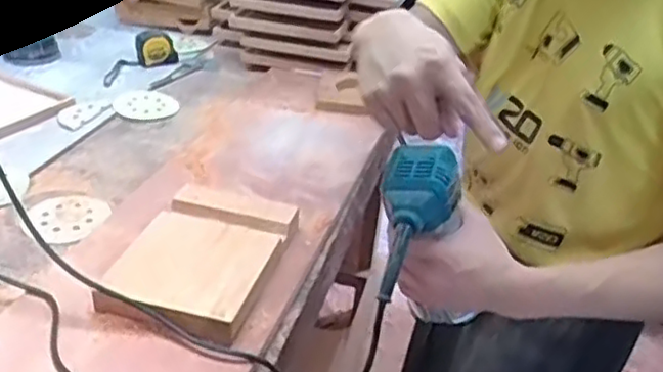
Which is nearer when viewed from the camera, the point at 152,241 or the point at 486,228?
the point at 486,228

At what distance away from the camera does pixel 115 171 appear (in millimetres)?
1094

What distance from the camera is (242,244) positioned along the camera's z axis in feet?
2.88

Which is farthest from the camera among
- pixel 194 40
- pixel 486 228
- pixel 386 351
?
pixel 386 351

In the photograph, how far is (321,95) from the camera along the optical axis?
138.3 centimetres

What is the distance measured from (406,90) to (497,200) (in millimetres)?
318

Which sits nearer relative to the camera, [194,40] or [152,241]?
[152,241]

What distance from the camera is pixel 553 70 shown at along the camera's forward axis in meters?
0.76

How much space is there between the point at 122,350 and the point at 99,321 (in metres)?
0.05

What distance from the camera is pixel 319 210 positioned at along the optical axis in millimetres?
1019

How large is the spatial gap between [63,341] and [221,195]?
0.974ft

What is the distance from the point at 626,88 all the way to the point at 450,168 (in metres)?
0.19

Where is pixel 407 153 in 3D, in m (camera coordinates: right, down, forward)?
(0.075, -0.032, 0.667)

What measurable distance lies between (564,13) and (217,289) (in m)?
0.50

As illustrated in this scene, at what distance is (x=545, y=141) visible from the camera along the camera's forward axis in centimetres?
74.4

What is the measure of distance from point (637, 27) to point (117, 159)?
0.82 metres

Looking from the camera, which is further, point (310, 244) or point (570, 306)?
point (310, 244)

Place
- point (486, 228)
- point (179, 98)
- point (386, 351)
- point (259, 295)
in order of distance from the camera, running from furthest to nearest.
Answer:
point (386, 351)
point (179, 98)
point (259, 295)
point (486, 228)

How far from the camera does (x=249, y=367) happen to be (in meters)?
0.73

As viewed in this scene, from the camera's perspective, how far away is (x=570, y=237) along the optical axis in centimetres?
76.6

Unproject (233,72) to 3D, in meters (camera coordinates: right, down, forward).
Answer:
(-0.215, -0.251, 1.498)

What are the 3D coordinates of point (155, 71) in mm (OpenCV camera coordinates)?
(-388, -253, 1497)

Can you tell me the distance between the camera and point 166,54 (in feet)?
4.84
